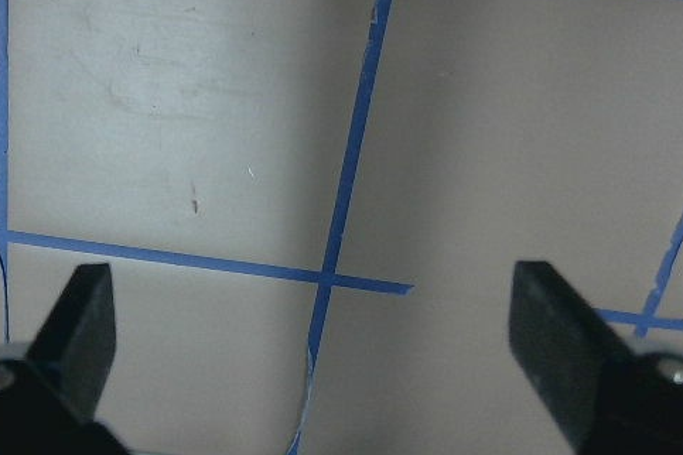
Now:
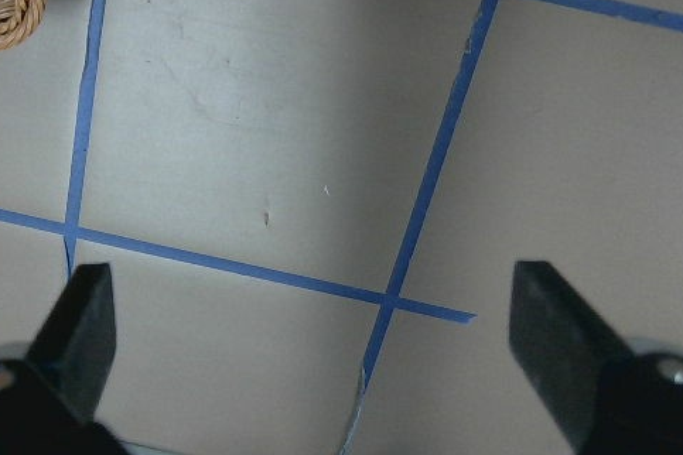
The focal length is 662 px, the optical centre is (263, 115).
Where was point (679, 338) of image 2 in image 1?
[616, 292]
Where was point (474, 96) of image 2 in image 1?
[386, 66]
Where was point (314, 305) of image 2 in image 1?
[253, 290]
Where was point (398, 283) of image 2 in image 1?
[332, 260]
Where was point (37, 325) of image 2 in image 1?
out of view
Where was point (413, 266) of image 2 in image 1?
[346, 241]
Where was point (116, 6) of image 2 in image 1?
[20, 2]
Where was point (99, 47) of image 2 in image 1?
[7, 45]
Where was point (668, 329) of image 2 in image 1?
[604, 284]
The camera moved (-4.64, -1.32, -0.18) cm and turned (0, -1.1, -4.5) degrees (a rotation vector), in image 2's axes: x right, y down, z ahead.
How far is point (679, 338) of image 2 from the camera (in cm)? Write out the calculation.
Same point in image 1: (616, 292)
Lens distortion: small
Corrected for the turn = (616, 292) rotated by (0, 1.1, 4.5) degrees = (617, 322)
Shift in x = 617 - 679 = -62 px
Pixels from centre = 617 - 263 = 354 px
Depth = (focal length * move right - pixels from centre * move ahead) / shift = (662 * (-4.64) - 354 * (-0.18)) / (-62) = (-3071.68 - (-63.72)) / (-62) = -3007.96 / (-62) = 48.5 cm
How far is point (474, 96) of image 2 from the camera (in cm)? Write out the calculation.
Same point in image 1: (386, 66)
Lens distortion: small
Corrected for the turn = (386, 66) rotated by (0, 1.1, 4.5) degrees = (403, 76)
Shift in x = 403 - 474 = -71 px
Pixels from centre = 403 - 263 = 140 px
Depth = (focal length * move right - pixels from centre * move ahead) / shift = (662 * (-4.64) - 140 * (-0.18)) / (-71) = (-3071.68 - (-25.2)) / (-71) = -3046.48 / (-71) = 42.9 cm
